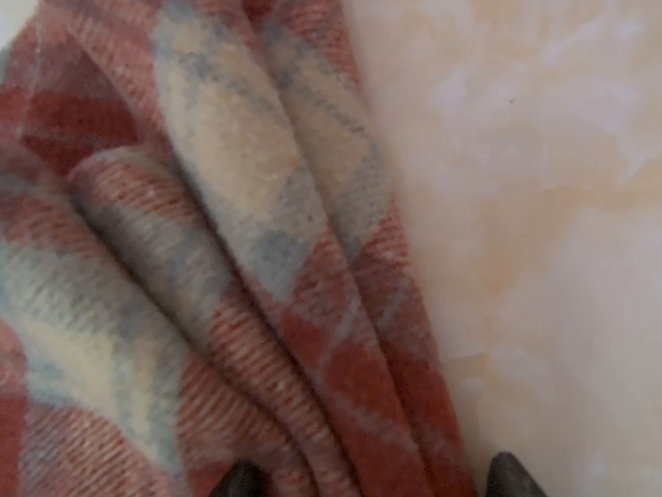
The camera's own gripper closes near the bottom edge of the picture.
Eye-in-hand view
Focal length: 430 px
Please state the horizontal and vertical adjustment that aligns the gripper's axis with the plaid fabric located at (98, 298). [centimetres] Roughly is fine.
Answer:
The gripper should go 6 cm left and 4 cm up.
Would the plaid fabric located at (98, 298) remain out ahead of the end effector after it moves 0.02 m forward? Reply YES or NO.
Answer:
NO
